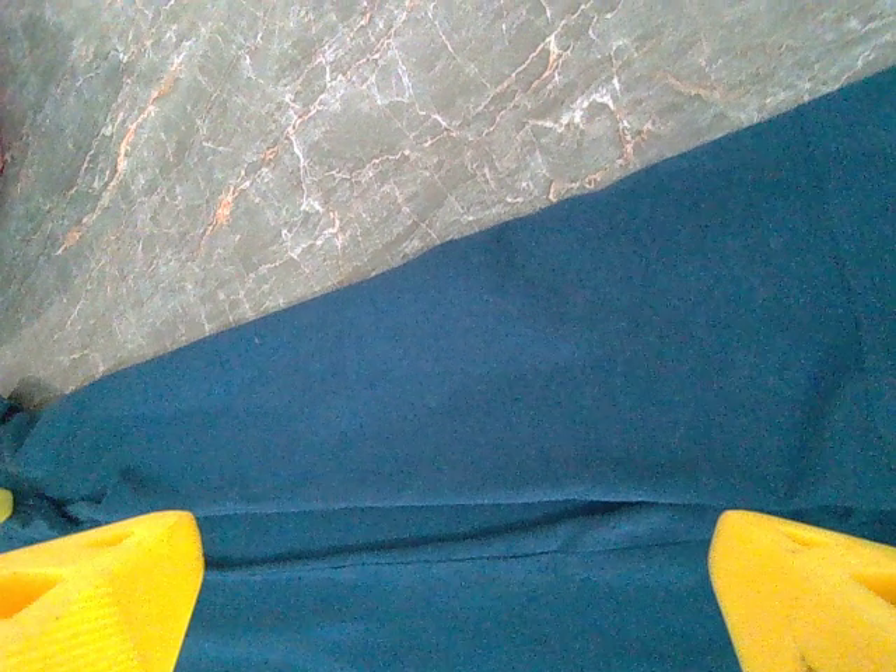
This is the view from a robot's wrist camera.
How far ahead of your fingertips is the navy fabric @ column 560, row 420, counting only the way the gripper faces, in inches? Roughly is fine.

Looks like 4 in.

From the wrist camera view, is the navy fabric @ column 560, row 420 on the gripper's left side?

nope

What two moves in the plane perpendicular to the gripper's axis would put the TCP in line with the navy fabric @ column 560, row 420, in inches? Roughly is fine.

Go 2 in to the right and 2 in down.

